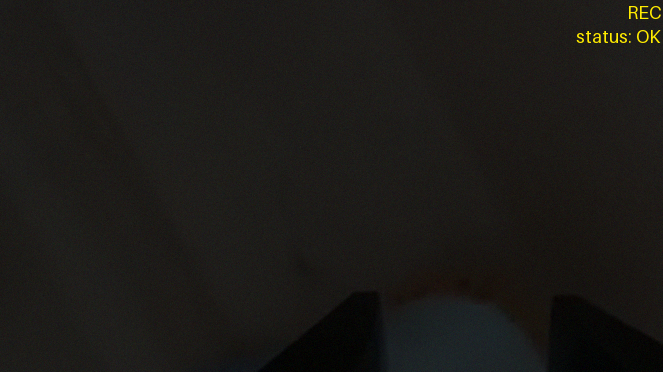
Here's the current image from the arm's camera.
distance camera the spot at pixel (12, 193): 25.9 cm
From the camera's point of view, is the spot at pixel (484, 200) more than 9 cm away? yes
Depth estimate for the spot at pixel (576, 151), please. 21.0 cm
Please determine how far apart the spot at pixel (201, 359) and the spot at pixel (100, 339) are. 3.6 cm
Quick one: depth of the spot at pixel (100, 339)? 25.2 cm
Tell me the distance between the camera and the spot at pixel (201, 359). 24.2 cm
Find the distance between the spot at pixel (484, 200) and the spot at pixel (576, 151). 3.1 cm
